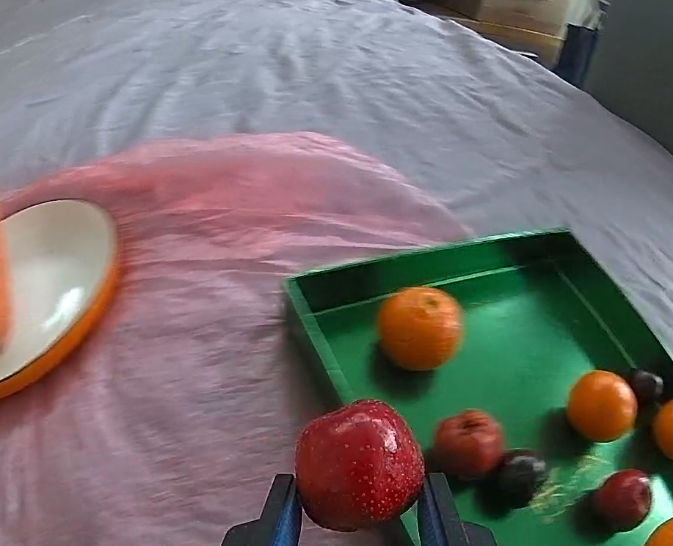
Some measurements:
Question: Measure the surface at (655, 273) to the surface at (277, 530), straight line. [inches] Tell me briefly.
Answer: Looks like 15.2 inches.

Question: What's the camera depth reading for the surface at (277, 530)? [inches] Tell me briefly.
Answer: Estimated at 3.4 inches.

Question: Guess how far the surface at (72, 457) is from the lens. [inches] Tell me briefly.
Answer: It's about 7.0 inches away.

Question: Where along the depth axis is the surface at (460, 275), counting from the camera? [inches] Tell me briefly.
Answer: Looks like 11.4 inches.

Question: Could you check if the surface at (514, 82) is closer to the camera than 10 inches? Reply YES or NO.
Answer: NO.

